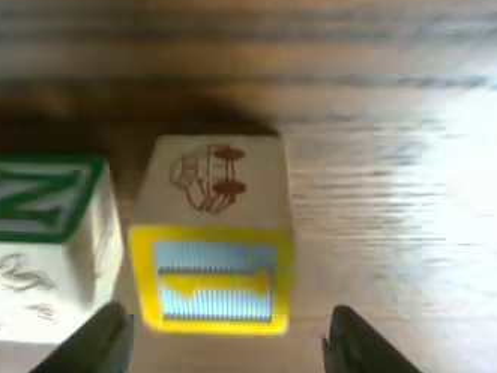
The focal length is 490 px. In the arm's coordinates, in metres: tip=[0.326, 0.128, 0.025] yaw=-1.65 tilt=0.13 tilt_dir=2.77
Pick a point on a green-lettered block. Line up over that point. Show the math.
Green-lettered block: pixel (36, 242)
Where the gripper would land: (224, 320)
Offset right in the picture ≈ -0.035 m
Offset up in the picture ≈ 0.017 m
Picture right, in the arm's axes = (cos(yaw), sin(yaw)) = (cos(-1.65), sin(-1.65)) = (-0.079, -0.997)
Picture up, in the arm's axes = (-sin(yaw), cos(yaw)) = (0.997, -0.079)
Move = offset right × picture right + offset up × picture up = -0.035 × (-0.079, -0.997) + 0.017 × (0.997, -0.079) = (0.020, 0.034) m
Target = tip + move = (0.326, 0.128) + (0.020, 0.034) = (0.346, 0.162) m
Length of the move = √(0.020² + 0.034²) = 0.039 m
Lined up before the move (within 0.02 m)? 0.039 ≥ 0.02, so no
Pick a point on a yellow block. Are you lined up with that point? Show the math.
Yellow block: pixel (207, 235)
Where the gripper would land: (224, 320)
Offset right in the picture ≈ -0.004 m
Offset up in the picture ≈ 0.022 m
Picture right, in the arm's axes = (cos(yaw), sin(yaw)) = (cos(-1.65), sin(-1.65)) = (-0.079, -0.997)
Picture up, in the arm's axes = (-sin(yaw), cos(yaw)) = (0.997, -0.079)
Move = offset right × picture right + offset up × picture up = -0.004 × (-0.079, -0.997) + 0.022 × (0.997, -0.079) = (0.022, 0.002) m
Target = tip + move = (0.326, 0.128) + (0.022, 0.002) = (0.348, 0.130) m
Length of the move = √(0.022² + 0.002²) = 0.022 m
Lined up (within 0.02 m)? 0.022 ≥ 0.02, so no
